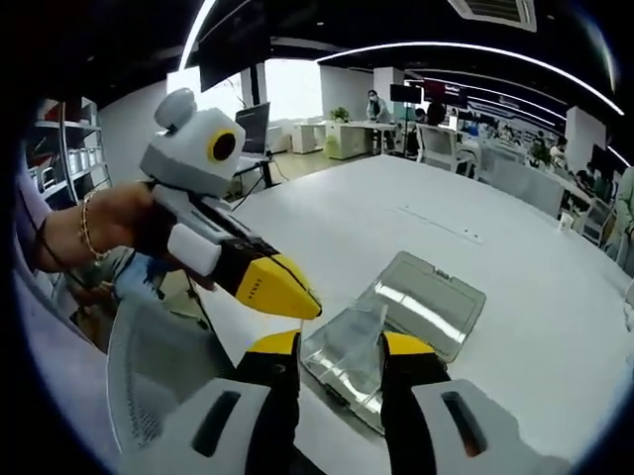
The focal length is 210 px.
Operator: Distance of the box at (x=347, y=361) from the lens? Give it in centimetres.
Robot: about 22.3cm
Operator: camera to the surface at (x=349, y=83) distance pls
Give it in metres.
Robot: about 4.769m
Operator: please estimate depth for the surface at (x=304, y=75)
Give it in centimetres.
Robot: about 403.9cm
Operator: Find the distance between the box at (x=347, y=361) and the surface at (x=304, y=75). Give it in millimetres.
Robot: about 5832mm
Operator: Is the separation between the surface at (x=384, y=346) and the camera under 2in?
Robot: no
